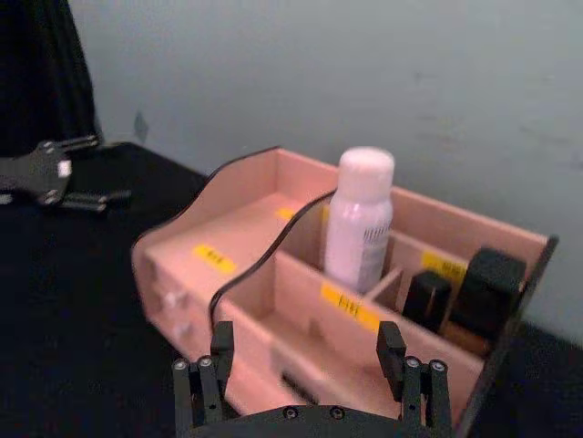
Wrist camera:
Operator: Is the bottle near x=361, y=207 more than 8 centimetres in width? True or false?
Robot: false
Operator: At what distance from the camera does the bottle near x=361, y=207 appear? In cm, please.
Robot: 23.3 centimetres
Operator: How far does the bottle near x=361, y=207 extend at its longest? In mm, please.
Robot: 99 millimetres
